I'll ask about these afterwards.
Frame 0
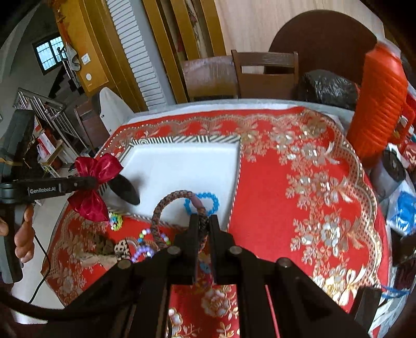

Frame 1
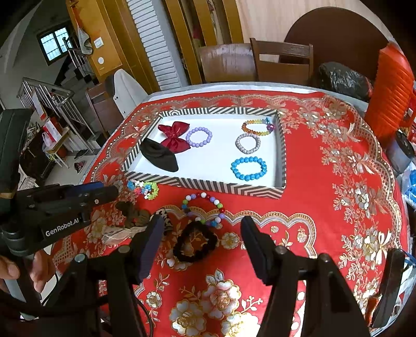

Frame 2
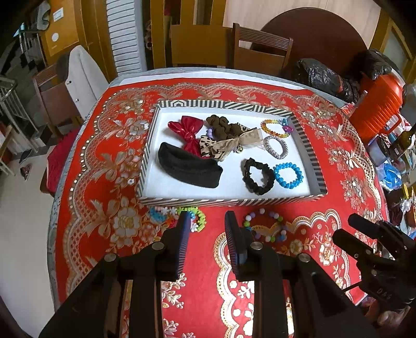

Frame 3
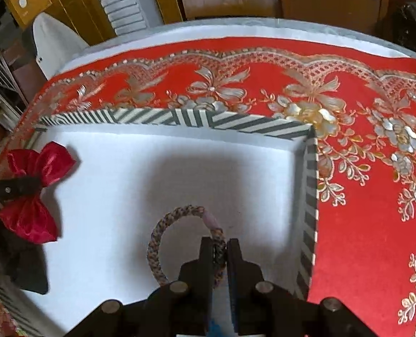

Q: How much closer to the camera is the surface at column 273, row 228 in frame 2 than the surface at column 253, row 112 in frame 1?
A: 4.8 inches
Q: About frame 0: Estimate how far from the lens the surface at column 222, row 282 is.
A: 2.6 inches
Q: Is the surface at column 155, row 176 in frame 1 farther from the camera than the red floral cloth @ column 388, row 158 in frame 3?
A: yes
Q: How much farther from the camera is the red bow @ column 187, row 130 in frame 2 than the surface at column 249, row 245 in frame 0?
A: 2.4 inches
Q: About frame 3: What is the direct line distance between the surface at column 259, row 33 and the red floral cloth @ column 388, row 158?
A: 10.3 inches
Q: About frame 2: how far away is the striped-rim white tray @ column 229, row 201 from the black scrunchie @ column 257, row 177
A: 3.6 inches
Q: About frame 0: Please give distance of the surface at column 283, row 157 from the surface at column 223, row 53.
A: 33.1 inches
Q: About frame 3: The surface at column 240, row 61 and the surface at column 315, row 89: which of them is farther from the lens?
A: the surface at column 240, row 61
